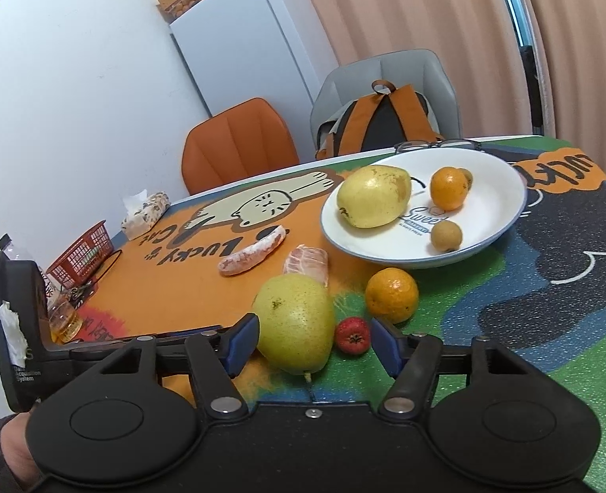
1. Judging by depth only, is the surface at x=204, y=282 nearer to the viewer than the surface at x=365, y=263? True or false?
false
2. What is the distance between the camera and the surface at x=88, y=183 (mm)? No need to be exact.
~774 millimetres
3. Could you tell me how far apart the surface at x=395, y=8 and the surface at x=167, y=311 really are (mm)? No need to be exact.
~1527 millimetres
4. Along the viewing direction, how far away is the surface at x=167, y=311 (mm)? No need to be exact.
~340 millimetres
5. As seen in the photo, which lies farther from the camera: the surface at x=416, y=277 or the surface at x=395, y=8?
the surface at x=395, y=8
